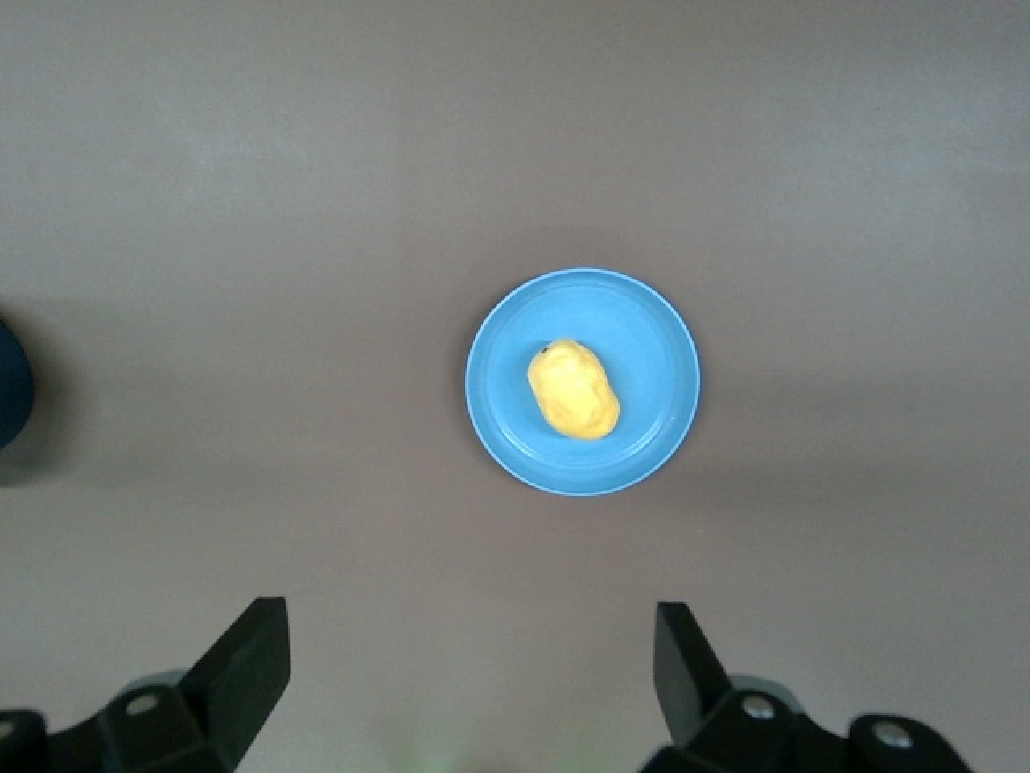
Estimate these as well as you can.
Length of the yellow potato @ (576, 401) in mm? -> 87
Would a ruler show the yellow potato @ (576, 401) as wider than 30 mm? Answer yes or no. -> Yes
